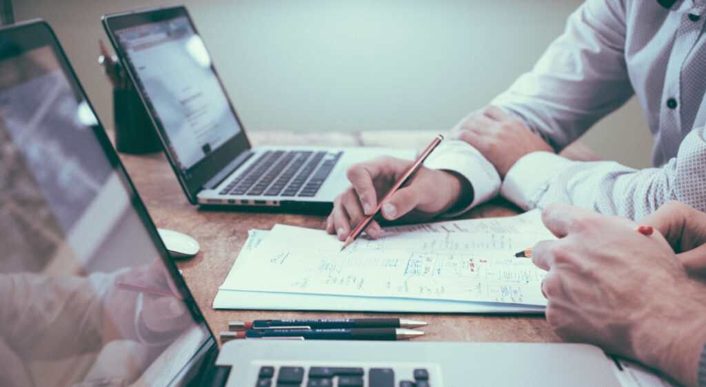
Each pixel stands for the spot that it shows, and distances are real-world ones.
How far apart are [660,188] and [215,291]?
581 mm

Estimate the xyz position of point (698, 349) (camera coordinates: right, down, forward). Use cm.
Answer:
(26, 12, 34)

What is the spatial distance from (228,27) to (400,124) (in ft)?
2.77

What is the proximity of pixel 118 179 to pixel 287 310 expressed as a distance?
0.21 metres

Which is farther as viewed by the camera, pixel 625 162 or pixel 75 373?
pixel 625 162

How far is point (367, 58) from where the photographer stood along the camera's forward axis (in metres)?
1.94

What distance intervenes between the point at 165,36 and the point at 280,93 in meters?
1.19

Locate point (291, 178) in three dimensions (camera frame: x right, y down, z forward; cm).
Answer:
(-11, -3, 81)

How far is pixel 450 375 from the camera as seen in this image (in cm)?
35

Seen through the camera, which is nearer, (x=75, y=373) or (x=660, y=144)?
(x=75, y=373)

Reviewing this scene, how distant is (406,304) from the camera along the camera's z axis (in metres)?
0.46

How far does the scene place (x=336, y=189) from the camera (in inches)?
30.0

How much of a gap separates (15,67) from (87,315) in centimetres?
17

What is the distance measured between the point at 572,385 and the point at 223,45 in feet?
6.24

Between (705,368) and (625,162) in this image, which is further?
(625,162)

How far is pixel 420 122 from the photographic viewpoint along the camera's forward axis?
6.69 feet

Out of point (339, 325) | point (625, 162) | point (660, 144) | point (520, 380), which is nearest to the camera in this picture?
point (520, 380)

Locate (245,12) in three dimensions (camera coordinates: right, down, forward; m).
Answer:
(-0.45, -0.75, 1.88)

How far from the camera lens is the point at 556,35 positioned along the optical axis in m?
1.84

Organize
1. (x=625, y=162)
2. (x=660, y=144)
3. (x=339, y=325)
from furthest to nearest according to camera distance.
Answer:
(x=625, y=162) → (x=660, y=144) → (x=339, y=325)

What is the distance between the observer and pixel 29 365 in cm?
27

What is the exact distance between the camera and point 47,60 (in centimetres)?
31

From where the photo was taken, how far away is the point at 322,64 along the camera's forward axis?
6.41 feet
